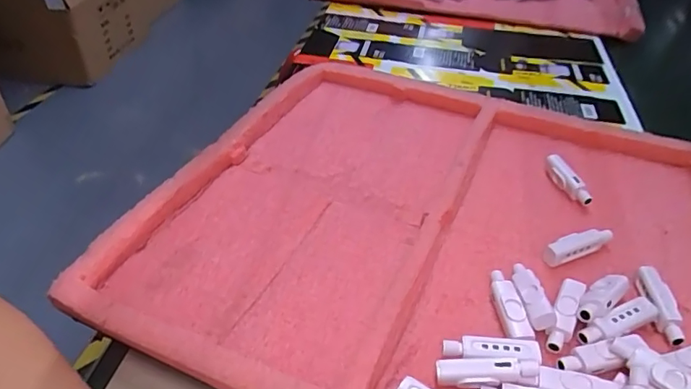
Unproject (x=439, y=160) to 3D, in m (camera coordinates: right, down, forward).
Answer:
(0.083, -0.030, 0.455)

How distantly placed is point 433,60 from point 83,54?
5.539 feet

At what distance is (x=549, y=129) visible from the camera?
19.96 inches

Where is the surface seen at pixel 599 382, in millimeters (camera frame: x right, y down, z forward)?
(142, 105, 287)

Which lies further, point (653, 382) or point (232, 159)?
point (232, 159)

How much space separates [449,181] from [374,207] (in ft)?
0.216

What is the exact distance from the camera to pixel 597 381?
0.286m

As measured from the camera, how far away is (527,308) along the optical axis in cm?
32.3

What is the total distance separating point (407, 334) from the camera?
1.062 feet

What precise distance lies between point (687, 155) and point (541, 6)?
0.527 m

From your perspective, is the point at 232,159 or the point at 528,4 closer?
the point at 232,159

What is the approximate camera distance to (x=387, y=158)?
1.518 ft

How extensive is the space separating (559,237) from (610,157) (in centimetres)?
16.0

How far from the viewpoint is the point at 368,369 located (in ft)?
0.950

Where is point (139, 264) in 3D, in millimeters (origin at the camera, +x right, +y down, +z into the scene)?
(-146, 50, 363)

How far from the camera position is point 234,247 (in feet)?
1.235

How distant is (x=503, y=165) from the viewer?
18.30 inches

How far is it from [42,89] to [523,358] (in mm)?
2144

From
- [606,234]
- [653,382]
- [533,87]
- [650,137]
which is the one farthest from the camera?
[533,87]

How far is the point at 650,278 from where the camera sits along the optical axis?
347 mm

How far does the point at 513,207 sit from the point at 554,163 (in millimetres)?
63

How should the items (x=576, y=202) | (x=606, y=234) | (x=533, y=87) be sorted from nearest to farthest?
(x=606, y=234), (x=576, y=202), (x=533, y=87)

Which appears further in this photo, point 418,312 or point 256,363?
point 418,312
